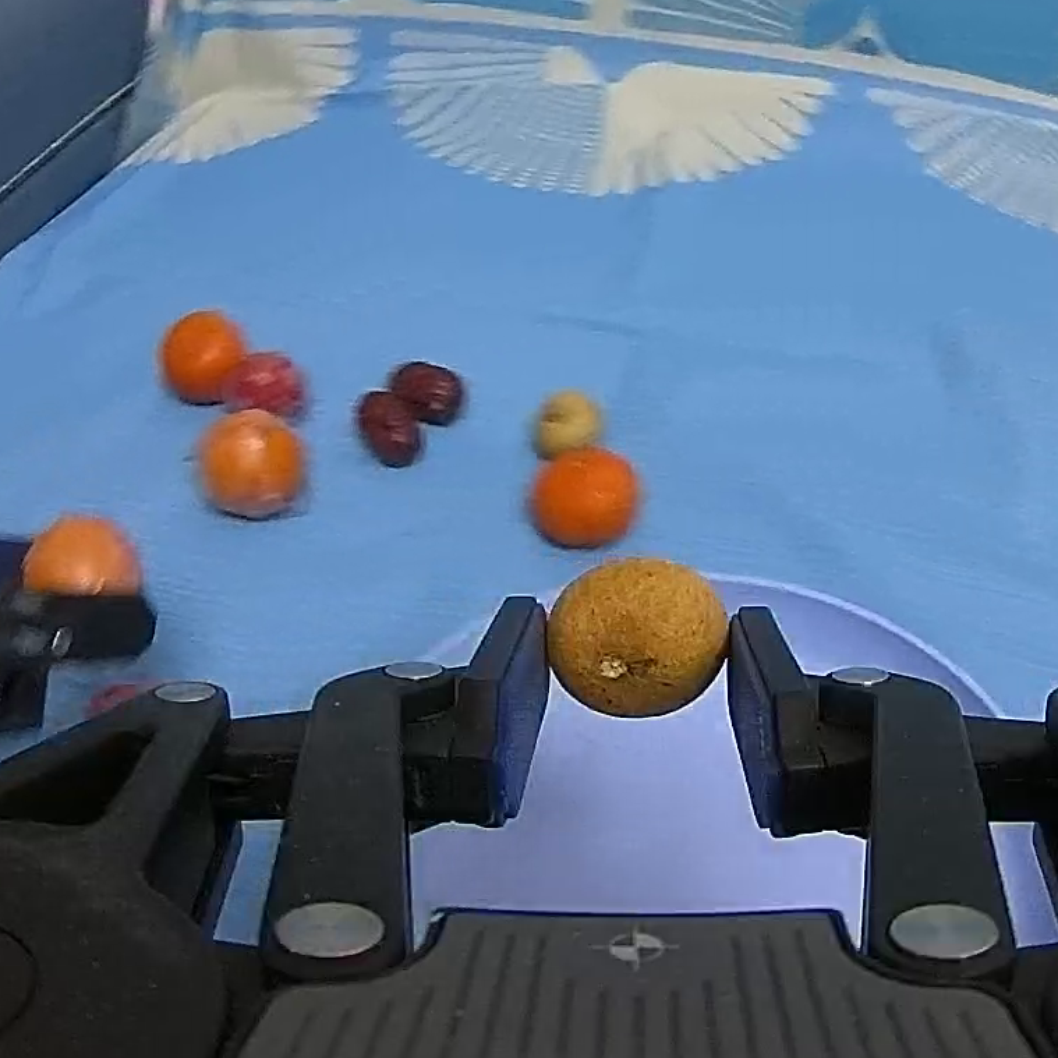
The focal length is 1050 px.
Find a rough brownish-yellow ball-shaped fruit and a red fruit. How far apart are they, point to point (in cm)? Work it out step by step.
Rough brownish-yellow ball-shaped fruit: at (636, 634), depth ≈ 13.6 cm
Red fruit: at (265, 384), depth ≈ 39.5 cm
Difference across the image ≈ 15.0 cm
Depth difference = 39.5 − 13.6 = 25.9 cm
Straight-line distance = √(difference across the image² + depth difference²) = √(15.0² + 25.9²) = 29.9 cm
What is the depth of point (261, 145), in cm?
59.5
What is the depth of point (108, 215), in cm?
52.7
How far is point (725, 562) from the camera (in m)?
0.36
